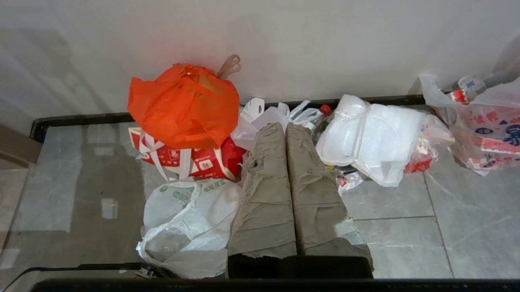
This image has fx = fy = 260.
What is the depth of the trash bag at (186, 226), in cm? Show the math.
Physical span ~ 18.4 cm
Endpoints: (177, 273), (195, 181)
Span in pixels = sqrt((195 - 177)**2 + (273 - 181)**2) = 94 px
Depth = focal length * physical span / span in pixels = 260 * 18.4 / 94 = 50.9 cm
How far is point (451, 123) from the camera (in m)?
0.778
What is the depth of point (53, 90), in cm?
72.1
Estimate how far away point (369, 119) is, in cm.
68.5
